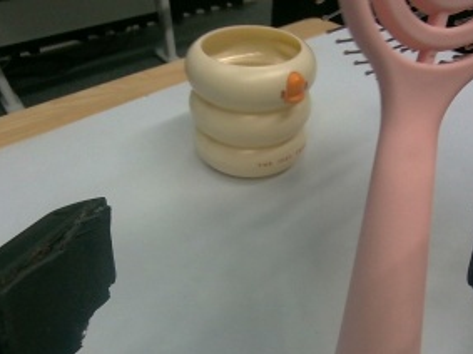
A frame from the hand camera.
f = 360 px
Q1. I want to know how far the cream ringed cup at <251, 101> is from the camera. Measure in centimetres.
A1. About 25.9 cm from the camera.

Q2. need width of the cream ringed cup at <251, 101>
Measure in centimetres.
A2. Close to 9.6 cm.

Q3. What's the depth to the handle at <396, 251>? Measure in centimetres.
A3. The camera is 11.9 cm from the handle at <396, 251>.

